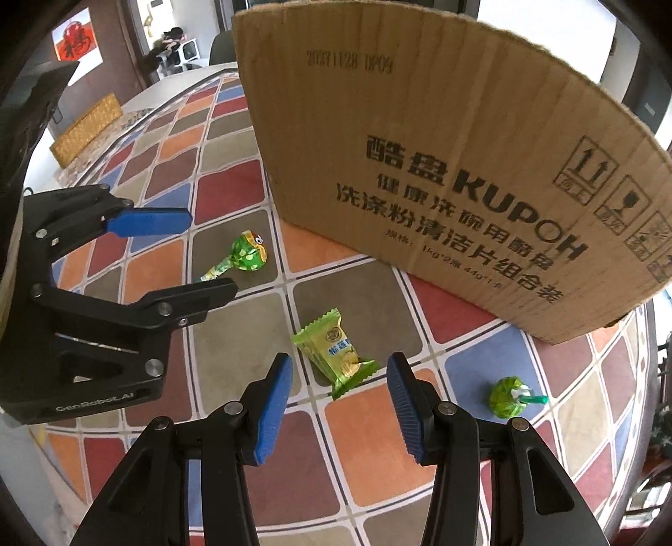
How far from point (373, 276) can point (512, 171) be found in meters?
0.112

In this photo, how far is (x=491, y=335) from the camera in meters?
0.149

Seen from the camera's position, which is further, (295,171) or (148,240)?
(148,240)

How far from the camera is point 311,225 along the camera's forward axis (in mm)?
171

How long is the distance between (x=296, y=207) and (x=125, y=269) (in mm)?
173

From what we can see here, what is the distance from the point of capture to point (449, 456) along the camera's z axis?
0.054 metres

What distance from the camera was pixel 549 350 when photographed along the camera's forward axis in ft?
0.463

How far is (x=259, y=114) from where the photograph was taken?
10.0cm

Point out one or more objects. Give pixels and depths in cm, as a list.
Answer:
- green wrapped sweet (334, 351): 13.3 cm

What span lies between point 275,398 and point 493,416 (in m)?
0.131

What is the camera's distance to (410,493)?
0.110 metres

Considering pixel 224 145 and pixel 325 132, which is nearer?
pixel 325 132

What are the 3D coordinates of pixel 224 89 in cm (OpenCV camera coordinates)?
(-22.3, -38.8, 35.3)

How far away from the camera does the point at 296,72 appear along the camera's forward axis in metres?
0.073

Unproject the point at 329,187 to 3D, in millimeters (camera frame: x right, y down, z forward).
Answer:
(-5, -54, 128)

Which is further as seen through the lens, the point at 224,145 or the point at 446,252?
the point at 224,145

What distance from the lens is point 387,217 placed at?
0.127 metres

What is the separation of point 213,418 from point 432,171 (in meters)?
0.118
